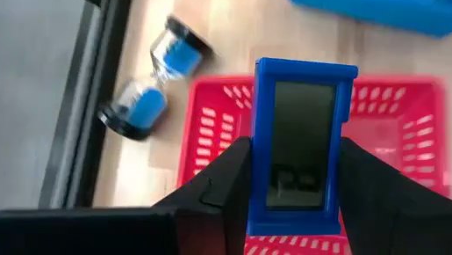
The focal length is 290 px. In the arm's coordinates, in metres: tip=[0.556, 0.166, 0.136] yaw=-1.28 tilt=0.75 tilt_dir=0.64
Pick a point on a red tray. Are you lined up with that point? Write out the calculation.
Red tray: at (394, 114)
Spot straight below the gripper: (291, 148)
Error right in the image ≈ 0.061 m
Error up in the image ≈ 0.056 m
Image right, in the arm's axes = (cos(yaw), sin(yaw)) = (cos(-1.28), sin(-1.28)) = (0.287, -0.958)
Image up, in the arm's axes = (-sin(yaw), cos(yaw)) = (0.958, 0.287)
Move = error right × image right + error up × image up = 0.061 × (0.287, -0.958) + 0.056 × (0.958, 0.287) = (0.071, -0.042) m
New position = tip + move = (0.556, 0.166) + (0.071, -0.042) = (0.627, 0.124) m
Length of the move = √(0.071² + (-0.042)²) = 0.082 m
Lined up (within 0.02 m)? 0.082 ≥ 0.02, so no
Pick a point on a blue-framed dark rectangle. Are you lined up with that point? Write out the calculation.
Blue-framed dark rectangle: at (301, 147)
Spot straight below the gripper: (291, 148)
Error right in the image ≈ 0.005 m
Error up in the image ≈ 0.000 m
Image right, in the arm's axes = (cos(yaw), sin(yaw)) = (cos(-1.28), sin(-1.28)) = (0.287, -0.958)
Image up, in the arm's axes = (-sin(yaw), cos(yaw)) = (0.958, 0.287)
Move = error right × image right + error up × image up = 0.005 × (0.287, -0.958) + 0.000 × (0.958, 0.287) = (0.001, -0.005) m
New position = tip + move = (0.556, 0.166) + (0.001, -0.005) = (0.557, 0.161) m
Length of the move = √(0.001² + (-0.005)²) = 0.005 m
Lined up (within 0.02 m)? 0.005 < 0.02, so yes
